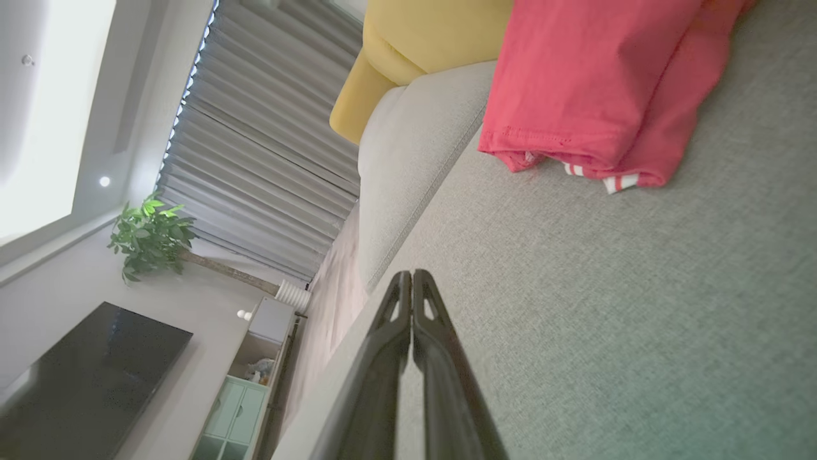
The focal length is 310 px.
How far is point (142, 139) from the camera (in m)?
3.107
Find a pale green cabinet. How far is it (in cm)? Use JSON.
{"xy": [249, 390], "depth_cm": 220.6}
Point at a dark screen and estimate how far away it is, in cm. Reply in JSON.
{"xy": [82, 377], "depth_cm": 190.2}
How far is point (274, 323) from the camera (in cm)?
283.7
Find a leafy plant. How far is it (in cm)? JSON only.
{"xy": [149, 233], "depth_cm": 277.9}
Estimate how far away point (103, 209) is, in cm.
311.7
